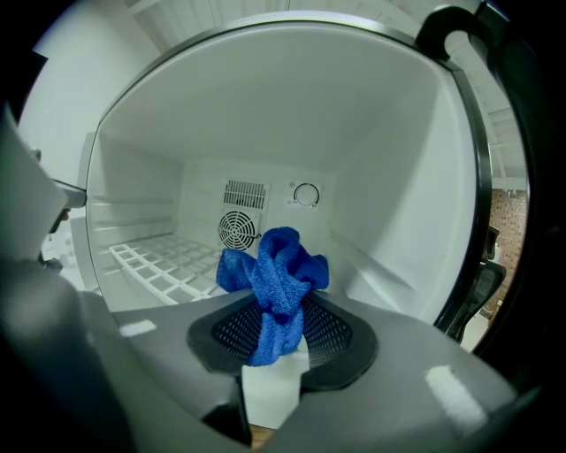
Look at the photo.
### Next: the point at [262, 232] or the point at [371, 219], which is closer to the camera?
The point at [371, 219].

### Tell me the distance from the camera to the point at [322, 318]. [inches] A rough figure will do.
3 inches.

### Depth reading at the point at [222, 137] in inches? A rough figure will do.
6 inches.

### What's the z-distance of the point at [387, 264] from the camera in inches? A rough figure will do.
3 inches.

### How far from the camera would you say the point at [397, 209] is in inches? A rough figure will do.
3 inches.

### what depth is the point at [390, 218] at
[inches] A rough figure will do.
3 inches.

### how far away is the point at [387, 264] from the point at [322, 318]
[inches] A rough figure will do.
2 inches.

### how far away is the point at [371, 219] from the point at [222, 137]
[inches] A rough figure will do.
8 inches.

